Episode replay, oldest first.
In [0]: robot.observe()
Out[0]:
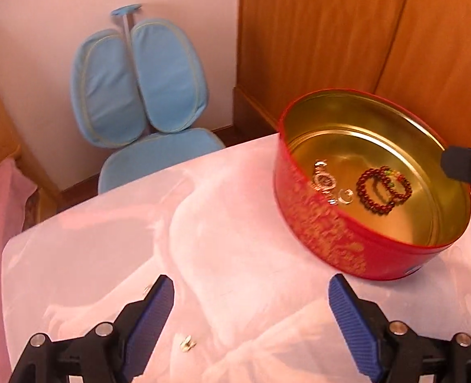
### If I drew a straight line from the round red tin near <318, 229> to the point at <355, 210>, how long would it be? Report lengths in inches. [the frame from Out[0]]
3.8in

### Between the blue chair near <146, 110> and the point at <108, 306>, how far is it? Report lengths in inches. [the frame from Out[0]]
27.4in

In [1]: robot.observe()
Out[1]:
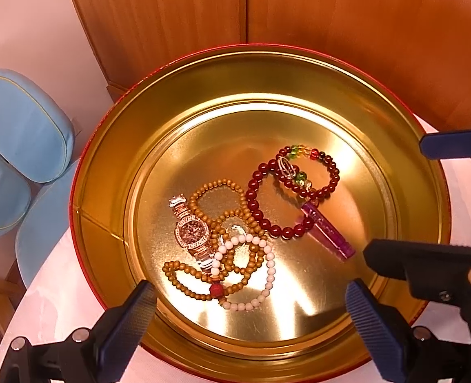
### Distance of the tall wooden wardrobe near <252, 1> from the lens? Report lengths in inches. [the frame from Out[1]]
14.0in

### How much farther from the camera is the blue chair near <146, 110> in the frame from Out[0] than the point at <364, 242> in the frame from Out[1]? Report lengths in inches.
22.7in

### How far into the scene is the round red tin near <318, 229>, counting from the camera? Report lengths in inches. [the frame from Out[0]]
9.1in

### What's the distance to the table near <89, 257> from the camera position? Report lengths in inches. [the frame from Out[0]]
10.1in

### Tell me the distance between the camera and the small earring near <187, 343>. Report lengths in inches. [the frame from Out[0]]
8.0in

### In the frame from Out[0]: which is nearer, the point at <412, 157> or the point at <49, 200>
the point at <412, 157>

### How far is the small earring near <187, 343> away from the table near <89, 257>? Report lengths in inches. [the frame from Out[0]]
6.1in

